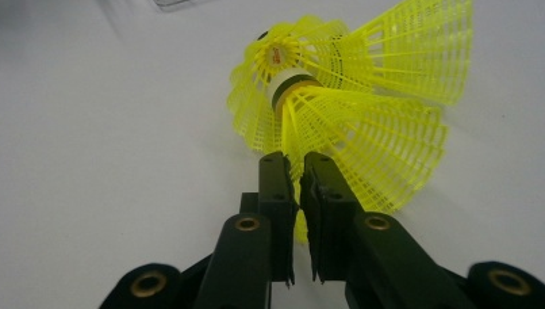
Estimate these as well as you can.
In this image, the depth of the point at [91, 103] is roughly 17.1 cm.
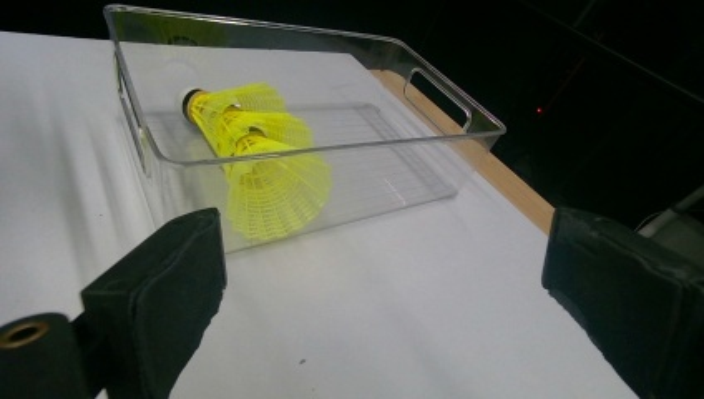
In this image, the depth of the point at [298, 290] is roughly 21.4 cm.
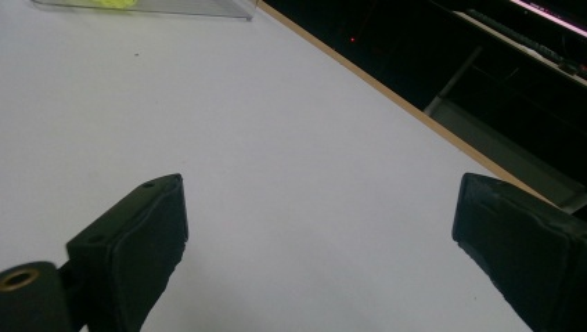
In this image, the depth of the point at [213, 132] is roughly 22.1 cm.
